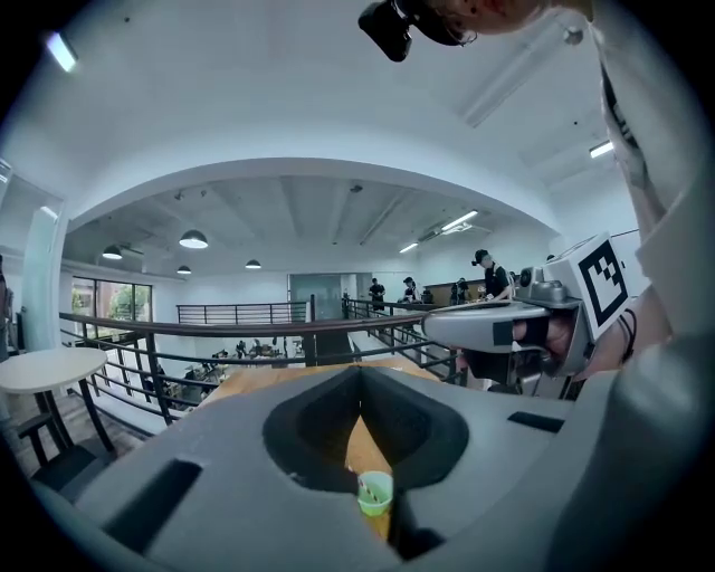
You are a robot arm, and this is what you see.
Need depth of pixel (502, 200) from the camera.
In camera coordinates, pixel (502, 200) has a depth of 153.9 cm.
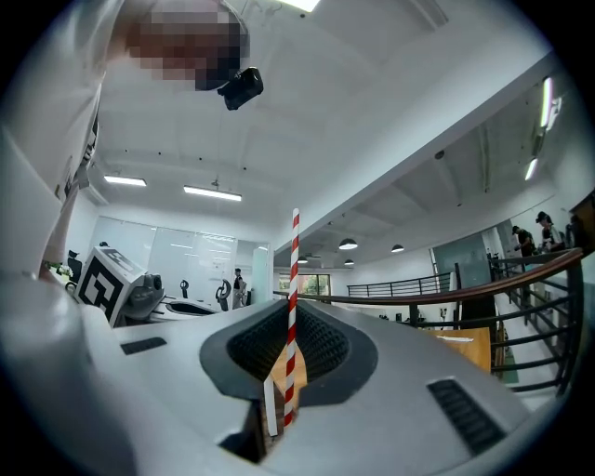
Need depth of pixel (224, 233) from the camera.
In camera coordinates, pixel (224, 233) has a depth of 363.7 cm.
